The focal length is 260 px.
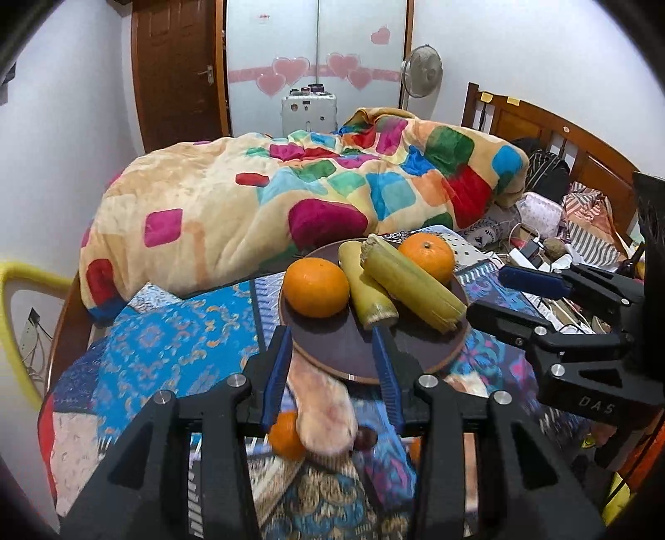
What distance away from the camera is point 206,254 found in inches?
16.42

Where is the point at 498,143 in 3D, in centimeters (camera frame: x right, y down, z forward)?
(44.3, -33.5, 52.1)

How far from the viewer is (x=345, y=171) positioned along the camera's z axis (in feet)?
1.970

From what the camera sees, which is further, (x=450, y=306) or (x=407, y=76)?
(x=407, y=76)

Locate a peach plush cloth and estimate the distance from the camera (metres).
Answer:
(328, 411), 0.157 metres

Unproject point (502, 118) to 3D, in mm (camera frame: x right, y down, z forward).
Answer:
(981, -866, 1049)

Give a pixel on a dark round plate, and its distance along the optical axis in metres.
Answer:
(357, 353), 0.216 metres

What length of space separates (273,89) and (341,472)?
6.792 ft

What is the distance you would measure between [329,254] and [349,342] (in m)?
0.118

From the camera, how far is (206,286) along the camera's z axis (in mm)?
417

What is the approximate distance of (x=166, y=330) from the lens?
0.230 m

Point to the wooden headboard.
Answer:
(552, 128)

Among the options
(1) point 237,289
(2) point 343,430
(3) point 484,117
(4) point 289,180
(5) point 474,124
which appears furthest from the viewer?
(5) point 474,124

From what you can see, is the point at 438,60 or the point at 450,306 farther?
the point at 438,60

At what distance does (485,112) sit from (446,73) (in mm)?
494

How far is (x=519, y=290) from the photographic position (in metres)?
0.151

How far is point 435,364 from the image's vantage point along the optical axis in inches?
7.40

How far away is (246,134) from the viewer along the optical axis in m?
0.846

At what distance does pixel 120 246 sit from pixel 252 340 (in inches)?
17.69

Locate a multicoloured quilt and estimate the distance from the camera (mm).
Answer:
(291,195), 446 mm

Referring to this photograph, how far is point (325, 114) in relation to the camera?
1440mm
